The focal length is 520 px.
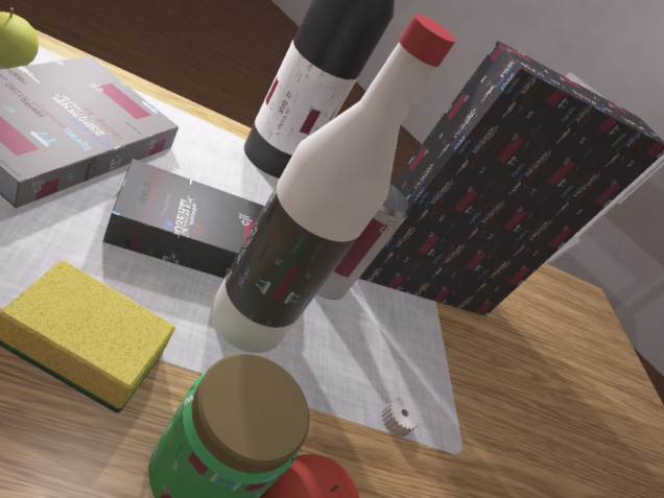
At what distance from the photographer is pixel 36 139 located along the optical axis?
1.560 feet

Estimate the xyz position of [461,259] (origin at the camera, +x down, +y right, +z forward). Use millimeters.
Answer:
(12, 150, 614)

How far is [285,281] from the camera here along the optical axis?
0.409 meters

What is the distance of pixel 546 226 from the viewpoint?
58.9 centimetres

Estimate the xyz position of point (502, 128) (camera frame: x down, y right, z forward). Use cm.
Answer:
(-11.1, 15.8, 49.4)

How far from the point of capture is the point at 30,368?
0.365m

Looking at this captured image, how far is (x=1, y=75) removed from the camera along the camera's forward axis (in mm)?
512

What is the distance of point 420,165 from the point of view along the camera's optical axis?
0.558 m

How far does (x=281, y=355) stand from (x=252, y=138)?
1.021ft

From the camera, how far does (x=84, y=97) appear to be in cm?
55.2

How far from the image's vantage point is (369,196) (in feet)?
1.196

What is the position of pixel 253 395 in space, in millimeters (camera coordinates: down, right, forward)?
(89, -48, 317)

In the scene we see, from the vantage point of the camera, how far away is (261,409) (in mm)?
313

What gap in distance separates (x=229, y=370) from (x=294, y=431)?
0.178 ft

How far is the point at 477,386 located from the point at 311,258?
0.302 meters

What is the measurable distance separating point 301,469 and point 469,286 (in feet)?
1.205
